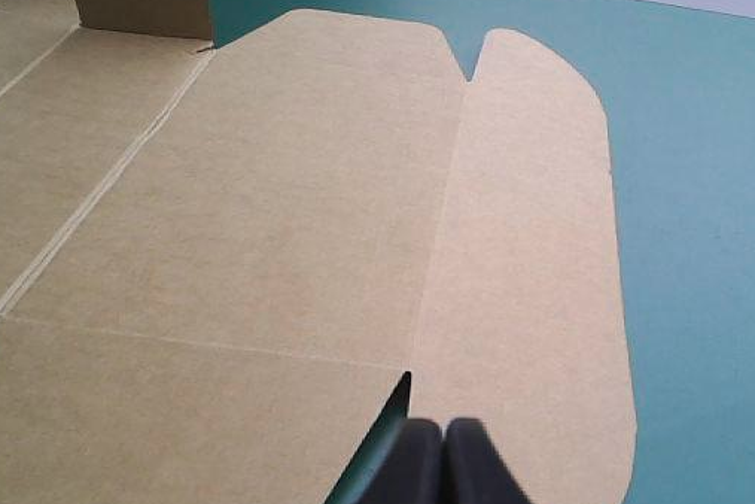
axial distance tip to the notch located at (402,386) ... 18.4 centimeters
the notch located at (402,386) lateral side ... Left
